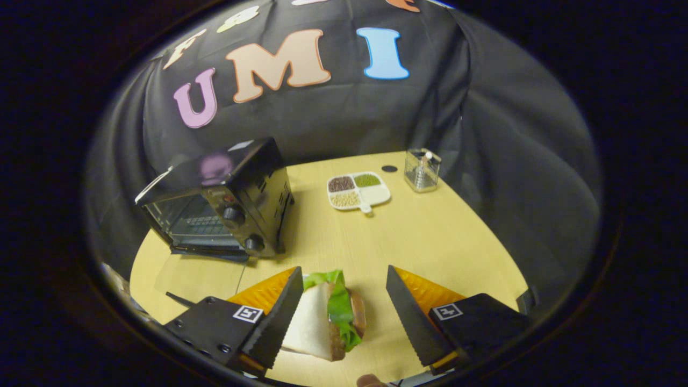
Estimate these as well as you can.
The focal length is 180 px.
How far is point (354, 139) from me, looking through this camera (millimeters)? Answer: 648 mm.
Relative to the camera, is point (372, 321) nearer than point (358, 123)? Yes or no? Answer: Yes.
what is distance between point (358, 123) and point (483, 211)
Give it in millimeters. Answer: 719 mm.
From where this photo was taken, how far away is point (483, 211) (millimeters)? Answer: 654 mm.
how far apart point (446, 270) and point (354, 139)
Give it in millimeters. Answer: 591 mm.
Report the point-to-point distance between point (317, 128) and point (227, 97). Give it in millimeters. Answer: 435 mm.
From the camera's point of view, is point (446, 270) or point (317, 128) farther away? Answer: Point (317, 128).
